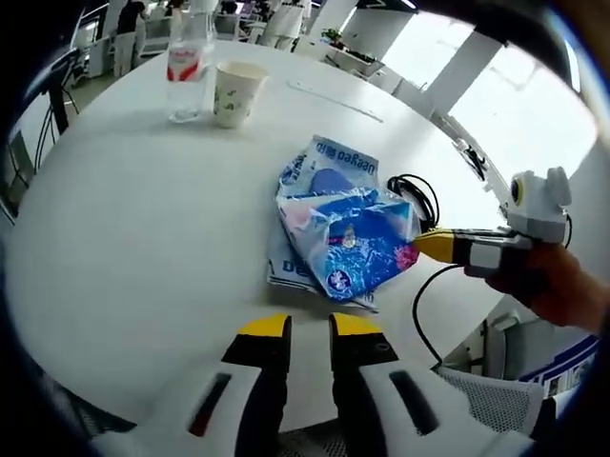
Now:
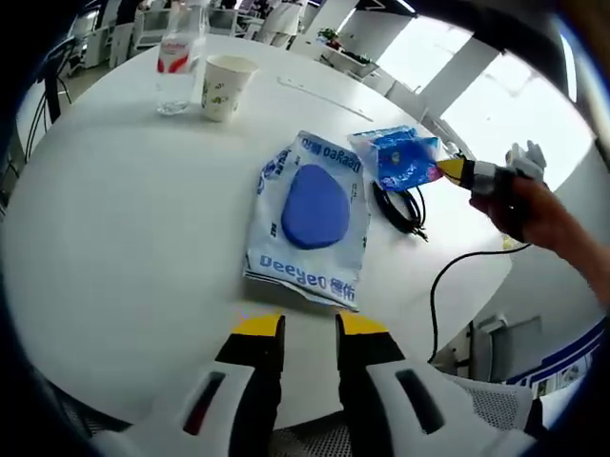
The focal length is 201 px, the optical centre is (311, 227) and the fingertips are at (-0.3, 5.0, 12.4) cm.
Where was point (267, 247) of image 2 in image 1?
[288, 252]
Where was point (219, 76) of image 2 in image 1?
[231, 83]
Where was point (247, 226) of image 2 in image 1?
[267, 232]
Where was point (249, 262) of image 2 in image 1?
[272, 268]
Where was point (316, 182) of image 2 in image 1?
[333, 186]
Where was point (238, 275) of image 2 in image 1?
[261, 281]
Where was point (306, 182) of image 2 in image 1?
[323, 186]
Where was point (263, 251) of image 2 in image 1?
[285, 257]
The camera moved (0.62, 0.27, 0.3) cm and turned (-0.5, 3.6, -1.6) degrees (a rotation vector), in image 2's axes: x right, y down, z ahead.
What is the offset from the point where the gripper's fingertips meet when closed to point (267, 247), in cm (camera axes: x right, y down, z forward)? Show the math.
Same point in image 1: (288, 252)
Lens distortion: small
Corrected for the turn = (288, 252) rotated by (0.5, -3.6, 1.6) degrees = (274, 250)
Disparity in x = 274 - 267 = 7 px, too small to triangulate
Depth by eye ~ 16.1 cm
Right of the camera = (x - centre x) * depth / focal length = (267 - 311) * 16.1 / 201 = -3.5 cm
Down from the camera = (y - centre y) * depth / focal length = (247 - 227) * 16.1 / 201 = 1.6 cm
Offset = (right, down, depth) - fingertips = (-3.5, 1.6, 16.1) - (-0.3, 5.0, 12.4) = (-3.2, -3.4, 3.7) cm
Between the fingers? no
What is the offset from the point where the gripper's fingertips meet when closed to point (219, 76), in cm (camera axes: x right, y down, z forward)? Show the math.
Same point in image 1: (231, 83)
Lens distortion: too large to triangulate
Depth by eye ~ 16.0 cm
Right of the camera ~ -10.2 cm
Down from the camera ~ -16.8 cm
Offset = (right, down, depth) - fingertips = (-10.2, -16.8, 16.0) - (-0.3, 5.0, 12.4) = (-9.9, -21.8, 3.6) cm
Between the fingers? no
